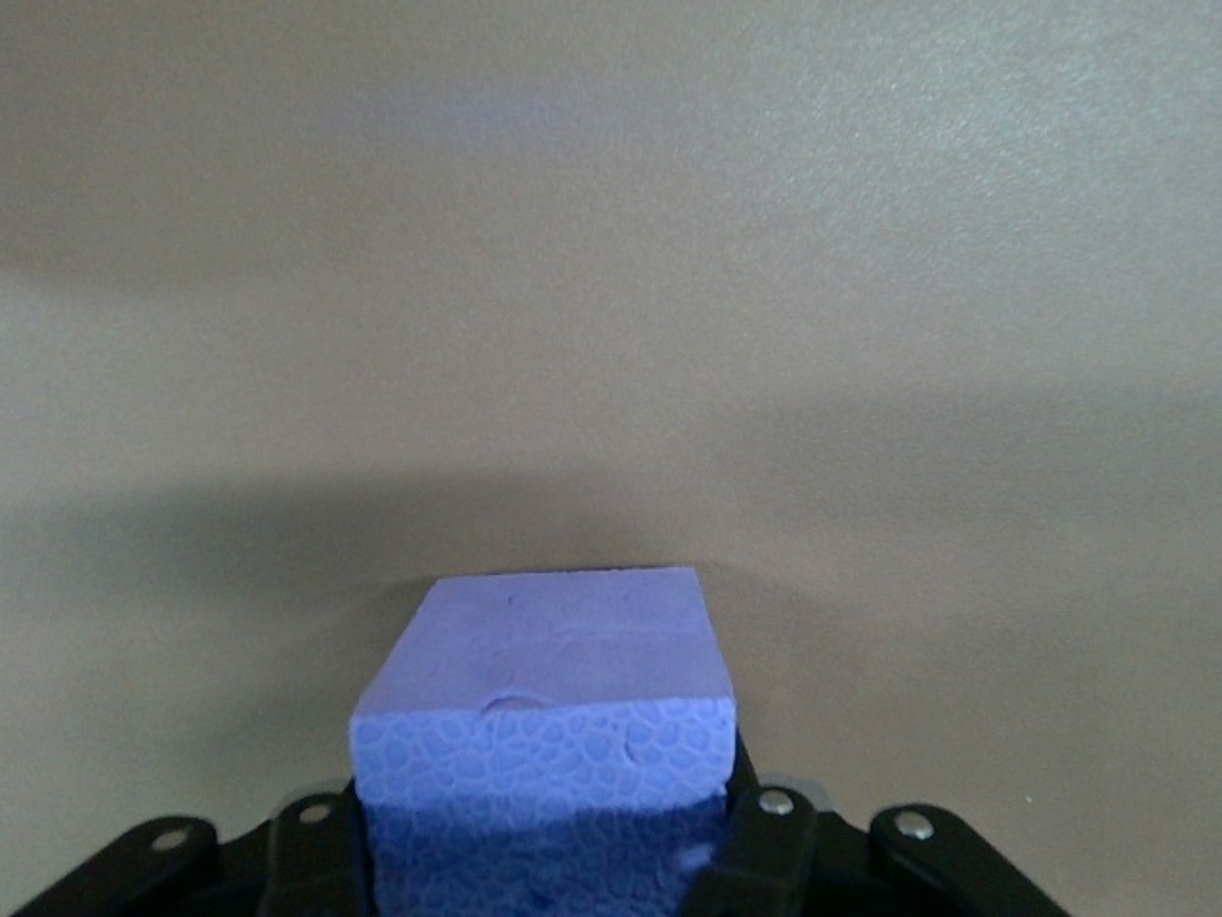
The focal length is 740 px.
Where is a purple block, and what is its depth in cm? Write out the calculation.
Position in the image: (545, 721)
Edge pixels: (352, 741), (734, 741)
Apparent size = 734 − 352 = 382 px
True size ≈ 5.7 cm
Distance = focal length × true size / apparent size = 740 × 5.7 / 382 = 11.0 cm
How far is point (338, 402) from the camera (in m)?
0.177
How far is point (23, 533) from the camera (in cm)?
18.6
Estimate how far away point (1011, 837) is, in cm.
19.0
